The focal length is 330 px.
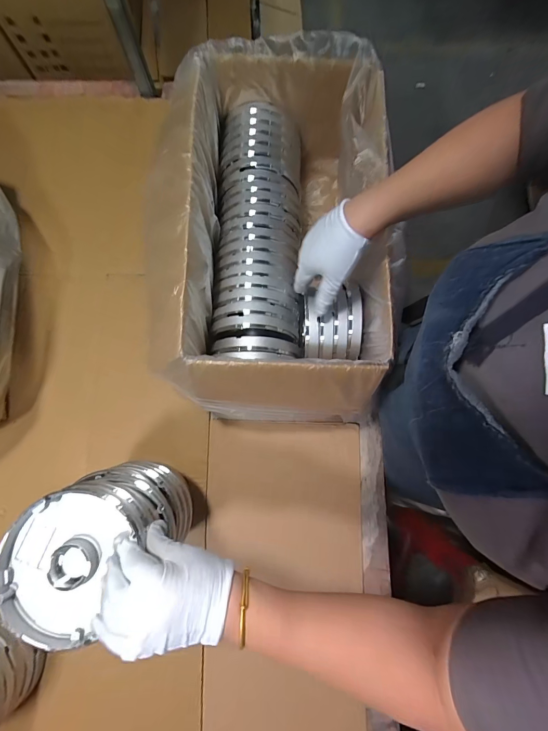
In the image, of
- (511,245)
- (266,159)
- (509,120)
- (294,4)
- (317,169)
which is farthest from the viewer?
(294,4)

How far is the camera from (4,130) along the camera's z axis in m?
0.623

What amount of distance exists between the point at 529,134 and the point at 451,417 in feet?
0.881

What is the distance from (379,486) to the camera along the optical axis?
56.6 centimetres

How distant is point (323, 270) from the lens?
398 mm

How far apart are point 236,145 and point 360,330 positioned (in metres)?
0.345

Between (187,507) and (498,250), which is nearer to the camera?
(498,250)

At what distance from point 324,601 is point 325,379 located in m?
0.225

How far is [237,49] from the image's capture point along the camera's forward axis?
440mm

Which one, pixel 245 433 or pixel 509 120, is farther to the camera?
pixel 245 433

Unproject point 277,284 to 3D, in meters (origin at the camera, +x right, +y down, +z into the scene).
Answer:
(0.006, -0.119, 0.482)

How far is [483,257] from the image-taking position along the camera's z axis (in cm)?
25.5

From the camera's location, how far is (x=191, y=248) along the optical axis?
0.415 meters

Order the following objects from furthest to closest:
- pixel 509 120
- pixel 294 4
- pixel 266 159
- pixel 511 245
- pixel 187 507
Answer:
pixel 294 4 → pixel 266 159 → pixel 187 507 → pixel 509 120 → pixel 511 245

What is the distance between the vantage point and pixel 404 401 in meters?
0.404

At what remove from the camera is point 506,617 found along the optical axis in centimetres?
24.1

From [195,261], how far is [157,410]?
260 millimetres

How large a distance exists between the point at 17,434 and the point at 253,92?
66.4cm

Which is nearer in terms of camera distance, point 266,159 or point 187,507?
point 187,507

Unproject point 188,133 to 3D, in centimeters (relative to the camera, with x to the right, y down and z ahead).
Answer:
(-11.2, -30.3, 43.1)

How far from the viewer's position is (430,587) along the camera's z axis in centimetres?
103.4

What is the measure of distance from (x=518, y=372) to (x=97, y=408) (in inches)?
25.91

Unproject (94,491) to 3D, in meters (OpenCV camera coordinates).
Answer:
(-0.181, 0.128, 0.334)
